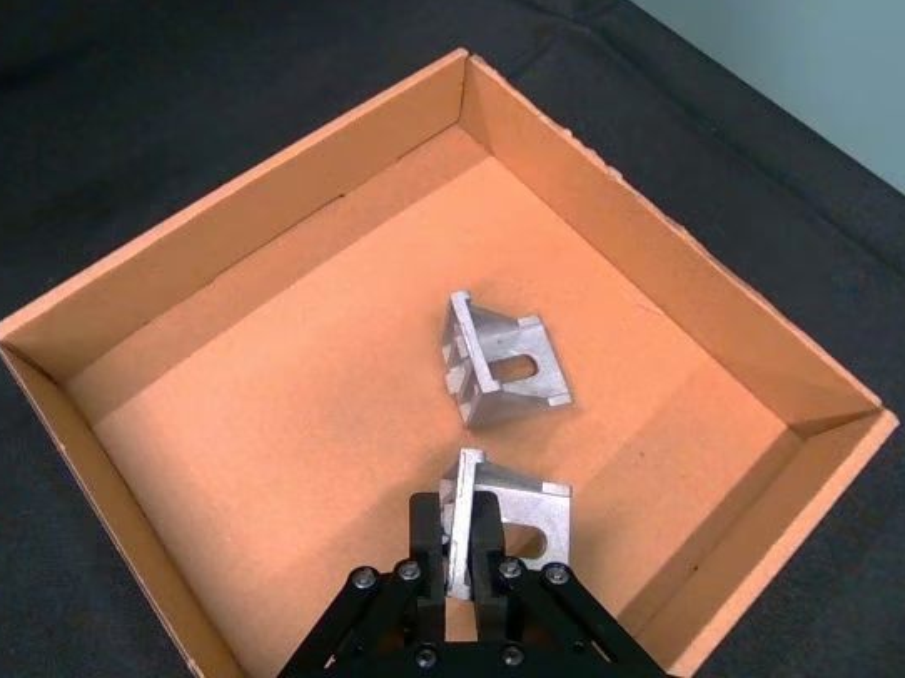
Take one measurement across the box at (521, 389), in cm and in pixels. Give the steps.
Actual span: about 20.7 cm
Endpoints: (157, 610), (723, 268)
Apparent span = sqrt((723 - 157)^2 + (610 - 268)^2) = 661 px
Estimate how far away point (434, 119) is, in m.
0.28
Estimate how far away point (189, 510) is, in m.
0.21
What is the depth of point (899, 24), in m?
0.48
